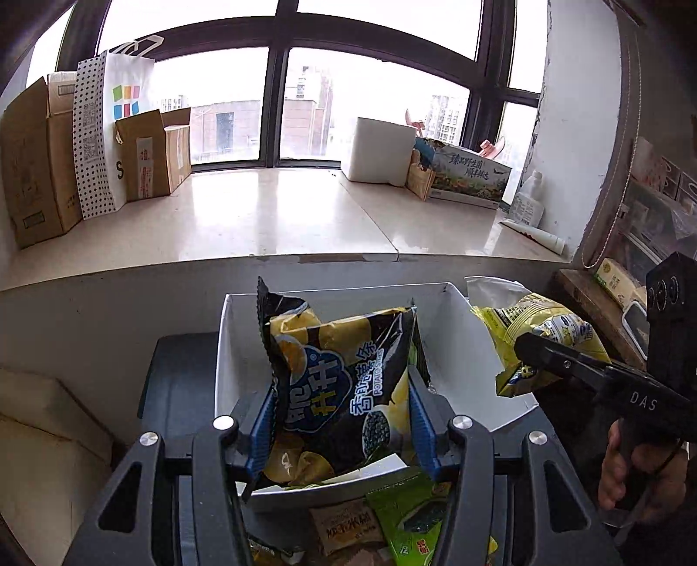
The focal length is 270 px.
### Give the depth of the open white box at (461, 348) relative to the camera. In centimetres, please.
32.8 cm

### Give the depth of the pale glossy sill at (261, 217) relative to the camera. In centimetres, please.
41.7 cm

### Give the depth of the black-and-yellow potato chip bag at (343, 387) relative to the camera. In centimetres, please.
10.8 cm

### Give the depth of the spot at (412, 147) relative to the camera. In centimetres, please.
61.2 cm

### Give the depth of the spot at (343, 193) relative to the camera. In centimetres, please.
56.6 cm

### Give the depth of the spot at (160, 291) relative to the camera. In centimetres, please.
30.5 cm

